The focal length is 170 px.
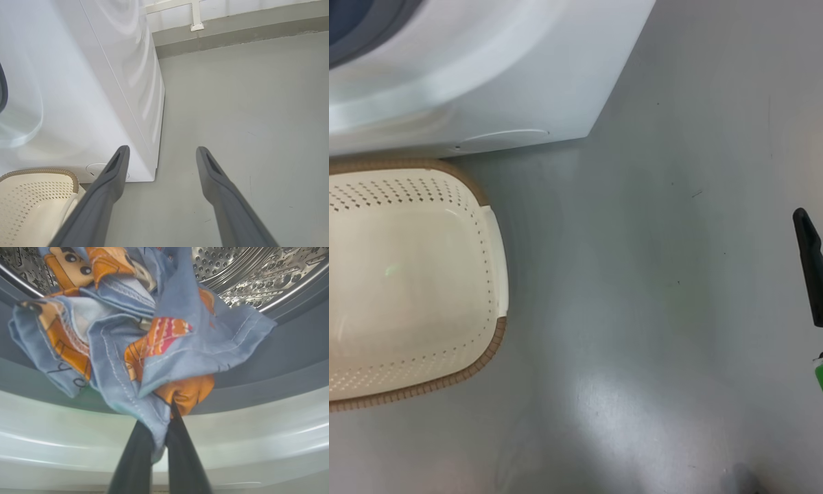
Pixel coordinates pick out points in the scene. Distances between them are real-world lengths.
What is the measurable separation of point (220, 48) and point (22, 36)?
2.690 feet

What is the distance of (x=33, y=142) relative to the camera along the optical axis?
0.32 meters

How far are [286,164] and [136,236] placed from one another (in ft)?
1.21

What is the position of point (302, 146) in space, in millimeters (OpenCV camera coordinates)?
(330, 55, 402)

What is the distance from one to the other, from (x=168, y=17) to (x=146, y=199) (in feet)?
2.93

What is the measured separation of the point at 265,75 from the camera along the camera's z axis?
61.3 cm

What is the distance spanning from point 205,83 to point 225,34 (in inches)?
12.62

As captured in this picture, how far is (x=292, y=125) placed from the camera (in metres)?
0.45

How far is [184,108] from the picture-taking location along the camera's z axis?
23.21 inches

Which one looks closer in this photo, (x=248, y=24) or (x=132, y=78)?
(x=132, y=78)

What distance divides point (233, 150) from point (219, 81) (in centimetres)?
31.4

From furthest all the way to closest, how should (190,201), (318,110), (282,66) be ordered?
(282,66) > (318,110) > (190,201)

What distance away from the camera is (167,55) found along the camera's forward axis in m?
0.87

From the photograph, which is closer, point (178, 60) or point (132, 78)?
point (132, 78)

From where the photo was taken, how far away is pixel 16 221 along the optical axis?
1.352 ft

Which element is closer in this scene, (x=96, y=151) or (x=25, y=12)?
(x=25, y=12)

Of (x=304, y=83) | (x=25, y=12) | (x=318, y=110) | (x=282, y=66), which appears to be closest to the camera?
(x=25, y=12)

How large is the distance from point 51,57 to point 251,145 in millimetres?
455

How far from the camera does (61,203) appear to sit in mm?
442

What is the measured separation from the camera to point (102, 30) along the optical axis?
0.746 ft

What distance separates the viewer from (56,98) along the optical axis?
0.23 metres

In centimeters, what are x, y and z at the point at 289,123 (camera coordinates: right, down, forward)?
(33.8, -0.1, 45.4)

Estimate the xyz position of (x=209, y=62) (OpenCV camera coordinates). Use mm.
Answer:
(201, -279, 761)
